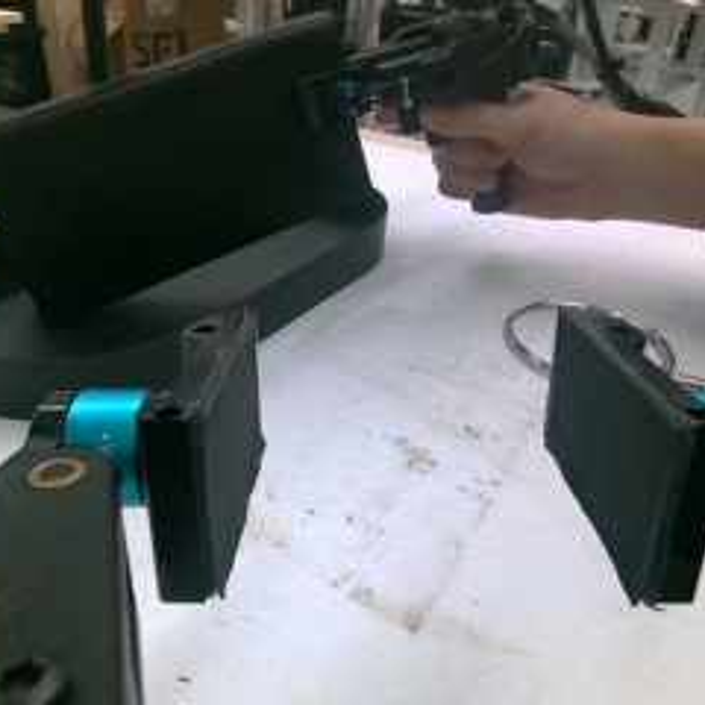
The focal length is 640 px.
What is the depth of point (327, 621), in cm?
19.3
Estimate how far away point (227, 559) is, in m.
0.09
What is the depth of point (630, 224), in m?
0.51
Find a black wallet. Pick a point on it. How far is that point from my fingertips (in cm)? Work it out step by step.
Where the fingertips would meet: at (404, 394), depth: about 11.4 cm
Black wallet: at (148, 171), depth: about 30.7 cm
Ahead = object depth - fingertip depth = 30.7 - 11.4 = 19.3 cm
Right of the fingertips: about -10.7 cm
Down from the fingertips: about -9.5 cm
Straight-line distance = sqrt(ahead^2 + right^2 + down^2) = sqrt(19.3^2 + (-10.7)^2 + (-9.5)^2) = 24.0 cm
